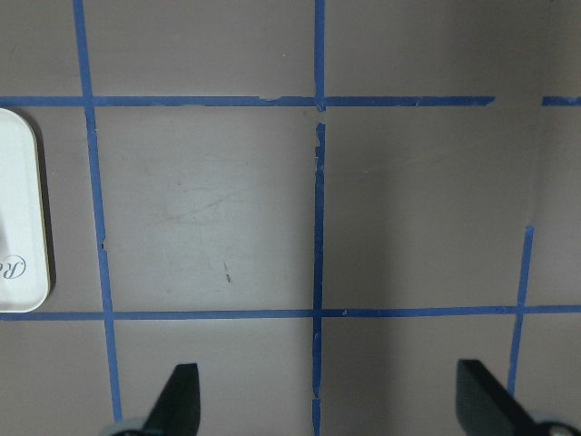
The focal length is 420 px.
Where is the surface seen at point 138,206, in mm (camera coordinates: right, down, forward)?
(-169, -14, 460)

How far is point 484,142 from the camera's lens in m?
0.455

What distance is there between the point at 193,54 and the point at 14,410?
47.2cm

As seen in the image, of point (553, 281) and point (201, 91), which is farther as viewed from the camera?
point (553, 281)

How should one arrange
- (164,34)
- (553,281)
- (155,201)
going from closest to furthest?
(164,34), (155,201), (553,281)

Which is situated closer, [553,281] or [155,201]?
[155,201]

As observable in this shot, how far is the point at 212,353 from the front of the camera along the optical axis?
500 millimetres

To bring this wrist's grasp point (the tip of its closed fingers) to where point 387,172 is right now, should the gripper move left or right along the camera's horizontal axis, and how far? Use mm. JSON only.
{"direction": "right", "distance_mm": 90}

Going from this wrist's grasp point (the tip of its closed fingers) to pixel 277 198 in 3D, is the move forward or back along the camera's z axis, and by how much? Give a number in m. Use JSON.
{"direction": "forward", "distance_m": 0.302}

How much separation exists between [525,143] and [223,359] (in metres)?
0.420

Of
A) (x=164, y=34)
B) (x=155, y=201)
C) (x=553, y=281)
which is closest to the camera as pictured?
(x=164, y=34)

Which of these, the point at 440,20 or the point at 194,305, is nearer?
the point at 440,20

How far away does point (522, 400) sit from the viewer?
52.7cm

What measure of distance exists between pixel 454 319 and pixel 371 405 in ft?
0.486

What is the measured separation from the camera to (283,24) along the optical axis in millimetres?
424

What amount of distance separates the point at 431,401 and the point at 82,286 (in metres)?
0.441

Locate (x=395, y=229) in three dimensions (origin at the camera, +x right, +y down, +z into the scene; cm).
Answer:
(11.5, 1.1, 47.4)

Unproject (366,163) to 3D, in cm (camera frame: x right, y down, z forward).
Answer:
(7.9, -6.1, 45.7)

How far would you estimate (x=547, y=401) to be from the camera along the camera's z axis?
52.8cm

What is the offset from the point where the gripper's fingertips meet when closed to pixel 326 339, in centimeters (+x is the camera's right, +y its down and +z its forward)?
(2.7, 8.5, 34.1)

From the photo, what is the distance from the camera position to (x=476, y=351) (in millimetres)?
510

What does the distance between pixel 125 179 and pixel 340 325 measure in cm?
29.4

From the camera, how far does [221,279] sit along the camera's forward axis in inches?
18.92

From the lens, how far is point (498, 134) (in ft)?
1.490

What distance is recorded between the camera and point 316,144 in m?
0.451

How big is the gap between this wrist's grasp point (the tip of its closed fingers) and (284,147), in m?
0.321

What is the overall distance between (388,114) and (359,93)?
3.9 cm
